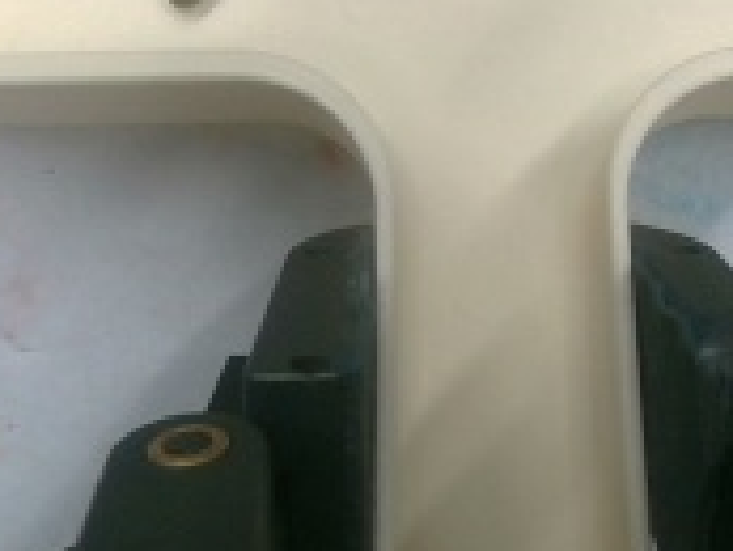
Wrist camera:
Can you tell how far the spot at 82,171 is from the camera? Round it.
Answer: 12 centimetres
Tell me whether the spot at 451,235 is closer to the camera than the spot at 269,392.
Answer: nope
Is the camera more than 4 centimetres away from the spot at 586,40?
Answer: yep
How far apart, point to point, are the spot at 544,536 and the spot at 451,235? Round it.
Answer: 3 centimetres
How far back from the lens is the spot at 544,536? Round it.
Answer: 9 centimetres
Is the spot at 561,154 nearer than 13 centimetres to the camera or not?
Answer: yep
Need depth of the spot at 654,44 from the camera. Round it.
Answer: 10 centimetres
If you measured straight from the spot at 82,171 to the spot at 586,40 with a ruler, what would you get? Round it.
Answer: 6 centimetres
